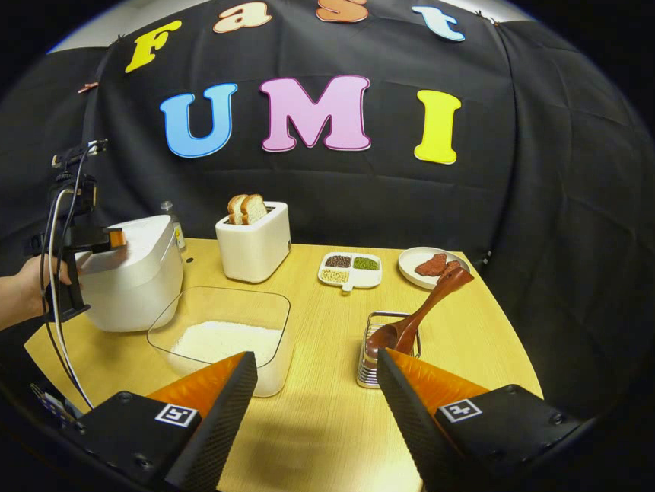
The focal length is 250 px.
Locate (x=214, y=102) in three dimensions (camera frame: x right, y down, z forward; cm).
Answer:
(-38.8, -57.8, 65.7)

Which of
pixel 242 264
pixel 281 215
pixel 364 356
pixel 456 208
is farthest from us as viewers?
pixel 456 208

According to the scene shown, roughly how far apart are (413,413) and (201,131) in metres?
0.963

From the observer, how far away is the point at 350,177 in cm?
79.9

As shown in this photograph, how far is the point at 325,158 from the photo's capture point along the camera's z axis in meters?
0.772

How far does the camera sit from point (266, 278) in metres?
0.588

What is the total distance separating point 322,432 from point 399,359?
9.29 inches

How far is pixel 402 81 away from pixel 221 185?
77.7cm

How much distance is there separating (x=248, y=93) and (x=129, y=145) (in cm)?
53.4

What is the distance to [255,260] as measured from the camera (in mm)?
552

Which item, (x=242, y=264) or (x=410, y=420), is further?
(x=242, y=264)

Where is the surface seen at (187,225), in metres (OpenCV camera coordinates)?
(-0.555, -0.092, 0.860)

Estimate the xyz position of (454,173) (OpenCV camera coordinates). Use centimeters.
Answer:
(46.7, -30.0, 77.6)

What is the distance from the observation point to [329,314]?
0.471 m

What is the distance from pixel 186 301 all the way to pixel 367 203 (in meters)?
0.664

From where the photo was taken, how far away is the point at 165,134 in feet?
2.259

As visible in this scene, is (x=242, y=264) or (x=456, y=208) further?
(x=456, y=208)

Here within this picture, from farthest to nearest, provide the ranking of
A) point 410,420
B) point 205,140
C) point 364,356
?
point 205,140 > point 364,356 > point 410,420

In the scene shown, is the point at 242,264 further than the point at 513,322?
No

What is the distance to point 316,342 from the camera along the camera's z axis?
0.400m

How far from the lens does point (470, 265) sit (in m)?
0.646

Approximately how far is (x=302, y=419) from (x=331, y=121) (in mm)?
864

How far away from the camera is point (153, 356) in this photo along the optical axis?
0.333 meters
